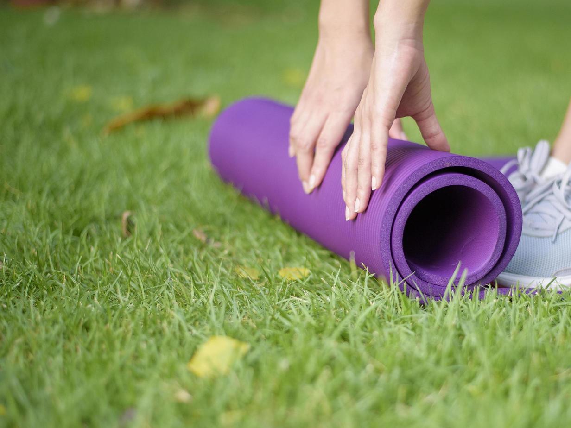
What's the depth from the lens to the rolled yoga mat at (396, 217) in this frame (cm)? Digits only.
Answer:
92.0
